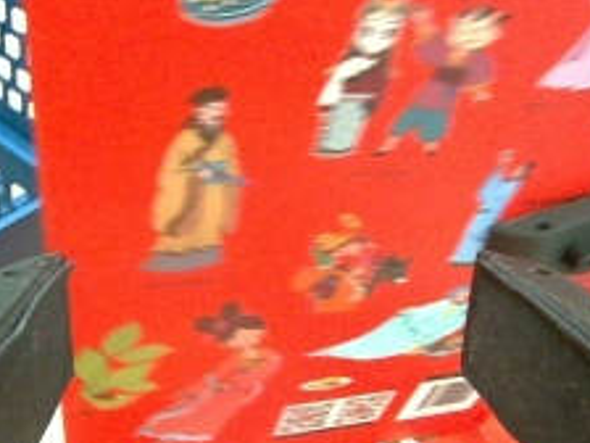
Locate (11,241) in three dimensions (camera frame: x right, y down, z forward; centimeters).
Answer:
(-10.2, 0.7, 19.4)

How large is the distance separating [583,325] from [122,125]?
0.079 meters

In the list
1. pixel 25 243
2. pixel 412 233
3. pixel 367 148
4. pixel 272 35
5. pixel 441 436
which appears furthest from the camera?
pixel 441 436

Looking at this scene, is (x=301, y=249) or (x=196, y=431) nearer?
(x=301, y=249)

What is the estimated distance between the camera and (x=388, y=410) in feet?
0.708

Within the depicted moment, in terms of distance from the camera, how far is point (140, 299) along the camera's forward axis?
13.5 centimetres

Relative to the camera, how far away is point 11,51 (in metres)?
0.319

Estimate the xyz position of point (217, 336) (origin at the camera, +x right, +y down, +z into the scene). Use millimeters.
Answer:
(-22, 31, 154)

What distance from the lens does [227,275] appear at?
0.457ft

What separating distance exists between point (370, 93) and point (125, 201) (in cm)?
5.4

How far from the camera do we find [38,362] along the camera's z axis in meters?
0.076

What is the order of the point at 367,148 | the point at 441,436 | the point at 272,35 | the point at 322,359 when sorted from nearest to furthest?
the point at 272,35 < the point at 367,148 < the point at 322,359 < the point at 441,436

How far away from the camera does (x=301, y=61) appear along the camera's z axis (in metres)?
0.108

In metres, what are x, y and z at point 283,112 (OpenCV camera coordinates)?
(-0.003, -0.021, 0.114)

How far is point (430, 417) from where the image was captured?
0.232 metres

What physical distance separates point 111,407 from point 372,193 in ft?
0.318

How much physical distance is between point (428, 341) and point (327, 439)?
6.0cm

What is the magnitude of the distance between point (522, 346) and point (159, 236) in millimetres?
74

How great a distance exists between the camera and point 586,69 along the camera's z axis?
0.134 meters

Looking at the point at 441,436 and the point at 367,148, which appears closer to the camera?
the point at 367,148

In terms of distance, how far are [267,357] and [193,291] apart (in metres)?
0.040

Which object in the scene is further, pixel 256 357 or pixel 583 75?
pixel 256 357

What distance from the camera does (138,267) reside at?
0.128m
